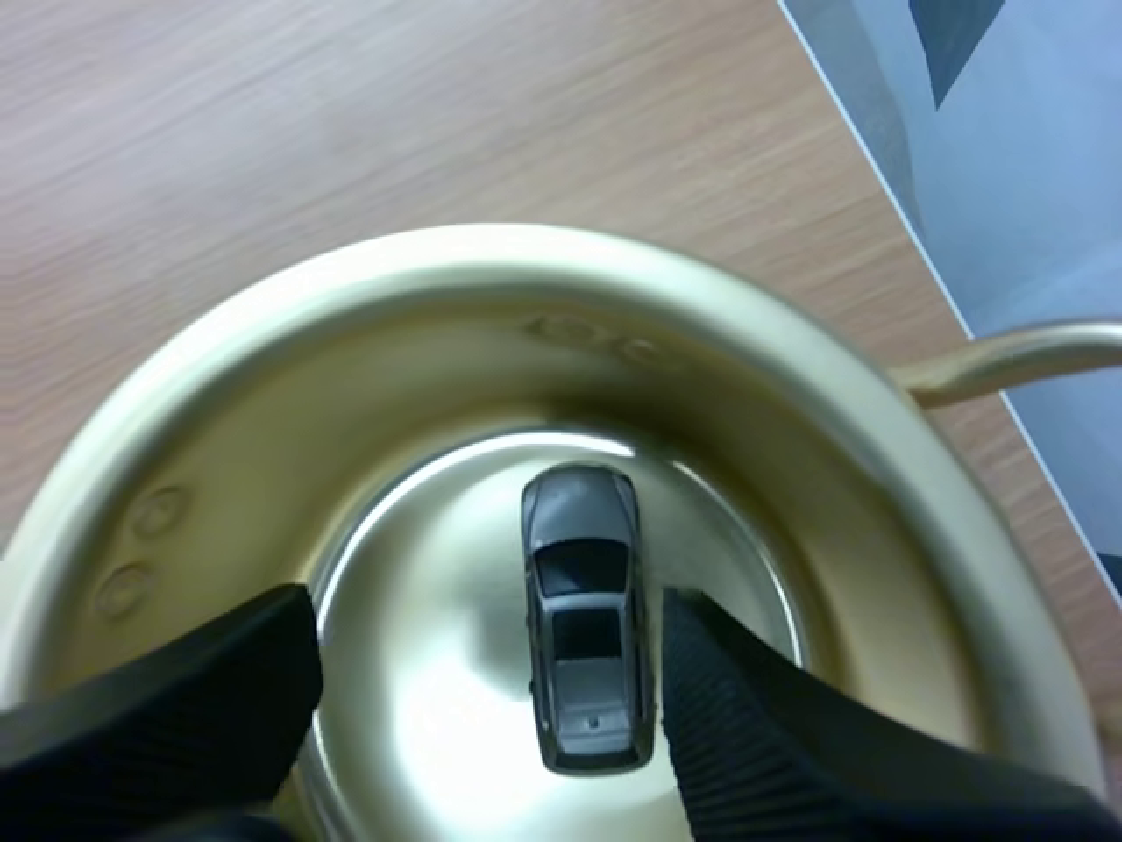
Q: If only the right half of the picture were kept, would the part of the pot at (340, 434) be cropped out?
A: Yes.
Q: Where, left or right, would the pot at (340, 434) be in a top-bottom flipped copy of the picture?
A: Left.
